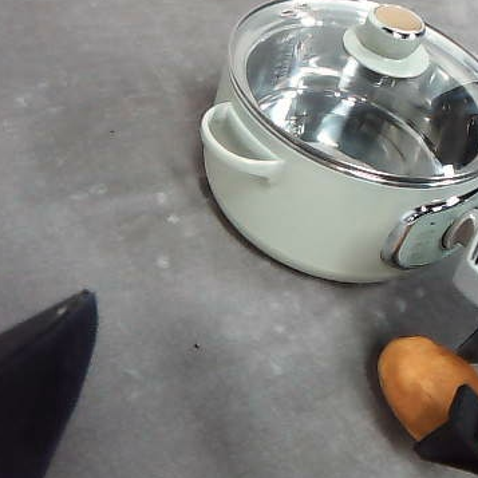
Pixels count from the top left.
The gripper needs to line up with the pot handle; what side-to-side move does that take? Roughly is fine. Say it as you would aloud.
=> Left twenty-four millimetres
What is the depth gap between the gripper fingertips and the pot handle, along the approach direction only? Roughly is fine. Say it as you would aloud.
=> Two hundred eighty-five millimetres
